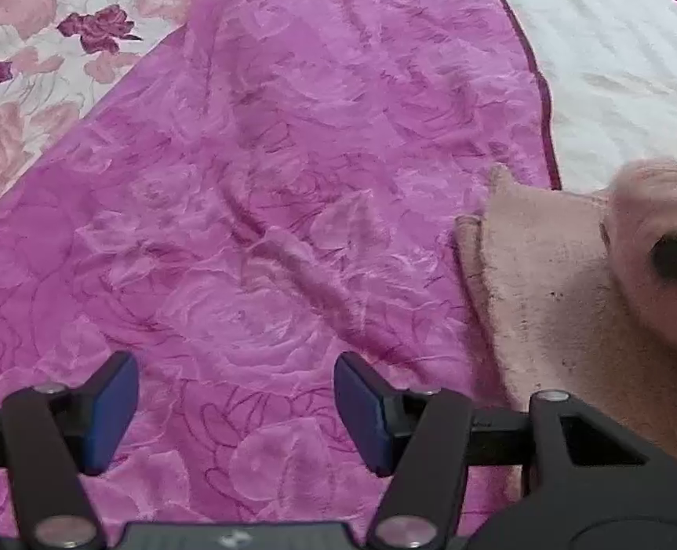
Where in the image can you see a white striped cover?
[612, 36]

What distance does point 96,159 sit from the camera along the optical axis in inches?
16.19

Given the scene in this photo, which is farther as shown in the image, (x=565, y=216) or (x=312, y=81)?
(x=312, y=81)

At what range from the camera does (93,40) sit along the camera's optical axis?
0.521 m

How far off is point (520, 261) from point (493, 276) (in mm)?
24

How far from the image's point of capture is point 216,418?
0.268 metres

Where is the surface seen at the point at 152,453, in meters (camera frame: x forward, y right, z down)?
(0.256, -0.085, 0.086)

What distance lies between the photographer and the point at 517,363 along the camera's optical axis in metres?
0.281

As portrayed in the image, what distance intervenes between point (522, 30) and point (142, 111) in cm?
40.1

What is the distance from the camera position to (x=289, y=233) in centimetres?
36.0

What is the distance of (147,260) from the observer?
34.8cm

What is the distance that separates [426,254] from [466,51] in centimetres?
27.4

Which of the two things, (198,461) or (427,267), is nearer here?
(198,461)

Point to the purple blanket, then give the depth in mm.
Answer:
(267, 129), 426 mm

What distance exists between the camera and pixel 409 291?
1.063 ft

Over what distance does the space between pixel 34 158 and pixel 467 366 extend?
34.8 centimetres

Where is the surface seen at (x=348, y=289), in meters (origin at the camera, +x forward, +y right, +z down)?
(0.325, 0.006, 0.008)

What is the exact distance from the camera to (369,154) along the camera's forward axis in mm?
395

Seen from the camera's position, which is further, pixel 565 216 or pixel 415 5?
pixel 415 5
